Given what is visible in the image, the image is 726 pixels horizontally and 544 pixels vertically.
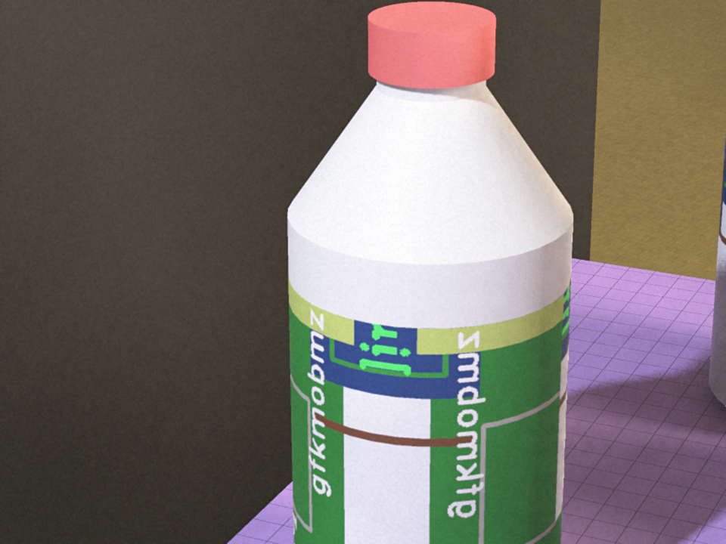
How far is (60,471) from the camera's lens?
876 mm

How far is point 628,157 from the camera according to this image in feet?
9.85

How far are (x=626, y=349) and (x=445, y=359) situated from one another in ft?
0.76

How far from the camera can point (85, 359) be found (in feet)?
2.86

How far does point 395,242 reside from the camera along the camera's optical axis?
0.44m

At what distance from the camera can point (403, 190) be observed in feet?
1.45

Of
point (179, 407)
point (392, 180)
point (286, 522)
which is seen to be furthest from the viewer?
point (179, 407)

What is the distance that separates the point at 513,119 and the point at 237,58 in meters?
0.24

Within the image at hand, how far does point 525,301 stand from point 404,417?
0.129 feet

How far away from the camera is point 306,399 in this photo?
47.1 centimetres

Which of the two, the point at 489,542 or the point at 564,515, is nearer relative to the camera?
the point at 489,542

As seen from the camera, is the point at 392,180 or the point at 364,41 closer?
the point at 392,180

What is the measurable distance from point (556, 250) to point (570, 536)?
0.12 m

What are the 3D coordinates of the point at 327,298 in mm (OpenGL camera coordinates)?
(-8, -6, -453)

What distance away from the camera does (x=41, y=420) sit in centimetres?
86.0

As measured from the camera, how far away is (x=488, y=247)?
0.44 meters

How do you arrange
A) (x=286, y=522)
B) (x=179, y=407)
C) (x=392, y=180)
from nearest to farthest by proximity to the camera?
(x=392, y=180), (x=286, y=522), (x=179, y=407)

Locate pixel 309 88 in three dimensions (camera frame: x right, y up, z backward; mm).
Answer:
(-26, 91, -947)

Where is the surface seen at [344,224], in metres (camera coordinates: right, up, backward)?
(-0.004, 0.011, -0.447)

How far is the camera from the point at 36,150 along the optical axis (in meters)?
0.82

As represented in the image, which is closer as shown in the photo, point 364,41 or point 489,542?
point 489,542

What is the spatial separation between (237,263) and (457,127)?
0.50 m

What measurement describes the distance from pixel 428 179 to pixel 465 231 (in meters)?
0.01
